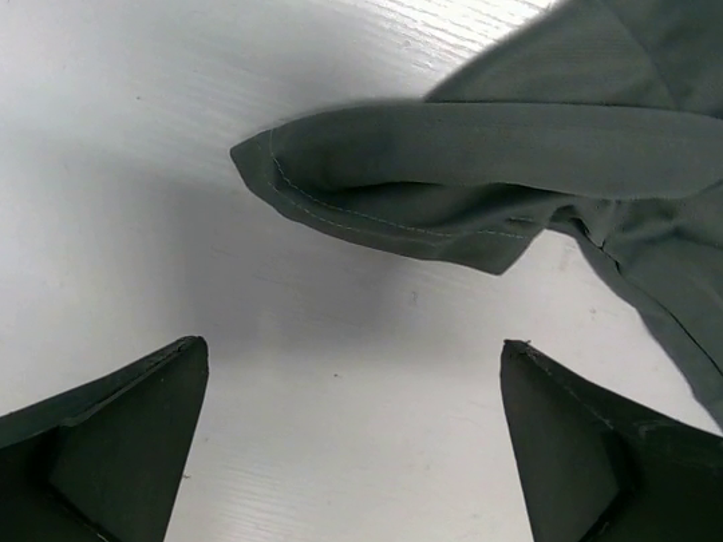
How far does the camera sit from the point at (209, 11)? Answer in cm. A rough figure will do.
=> Depth: 17 cm.
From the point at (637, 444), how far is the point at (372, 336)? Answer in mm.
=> Best guess: 160 mm.
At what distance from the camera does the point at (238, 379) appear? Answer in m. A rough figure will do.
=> 0.24 m from the camera.
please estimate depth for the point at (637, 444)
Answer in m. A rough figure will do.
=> I'd estimate 0.07 m.
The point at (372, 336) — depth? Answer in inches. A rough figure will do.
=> 9 in or so.
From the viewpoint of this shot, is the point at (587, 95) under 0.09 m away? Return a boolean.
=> false
